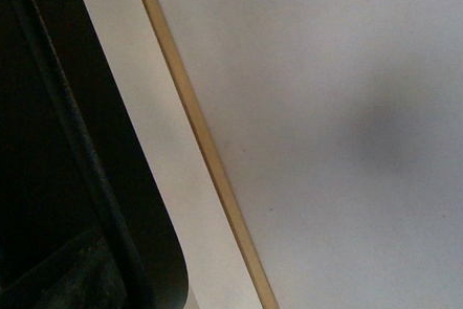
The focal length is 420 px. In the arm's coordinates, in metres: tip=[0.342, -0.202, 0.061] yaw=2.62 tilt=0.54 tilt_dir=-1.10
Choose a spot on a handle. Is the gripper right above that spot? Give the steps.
Handle: pixel (97, 146)
Spot straight below the gripper: (401, 128)
Error right in the image ≈ -0.034 m
Error up in the image ≈ 0.021 m, after correcting for the viewing angle (in raw pixels, the point is below the landing spot)
Image right, in the arm's axes = (cos(yaw), sin(yaw)) = (cos(2.62), sin(2.62)) = (-0.867, 0.498)
Image up, in the arm's axes = (-sin(yaw), cos(yaw)) = (-0.498, -0.867)
Move = error right × image right + error up × image up = -0.034 × (-0.867, 0.498) + 0.021 × (-0.498, -0.867) = (0.019, -0.035) m
Target = tip + move = (0.342, -0.202) + (0.019, -0.035) = (0.361, -0.237) m
Length of the move = √(0.019² + (-0.035)²) = 0.040 m
Lined up (within 0.02 m)? 0.040 ≥ 0.02, so no
